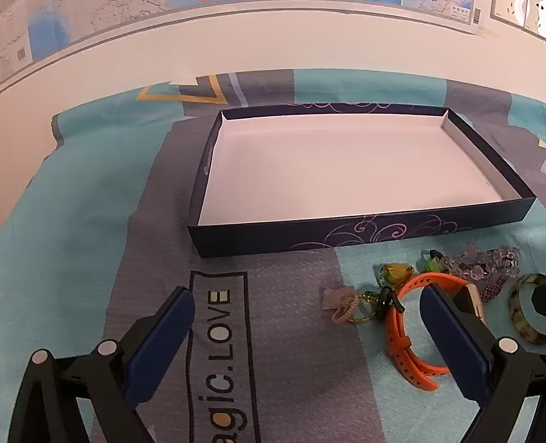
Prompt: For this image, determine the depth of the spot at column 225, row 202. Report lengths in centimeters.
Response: 23.3

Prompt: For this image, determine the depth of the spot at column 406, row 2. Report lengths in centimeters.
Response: 28.1

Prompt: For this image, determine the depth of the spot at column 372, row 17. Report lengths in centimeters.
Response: 30.7

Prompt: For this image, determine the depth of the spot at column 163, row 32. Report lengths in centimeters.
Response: 32.0

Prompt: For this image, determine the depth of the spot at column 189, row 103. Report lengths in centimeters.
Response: 38.4

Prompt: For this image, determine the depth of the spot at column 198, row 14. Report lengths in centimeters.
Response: 30.6

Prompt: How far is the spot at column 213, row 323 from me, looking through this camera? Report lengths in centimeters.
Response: 16.2

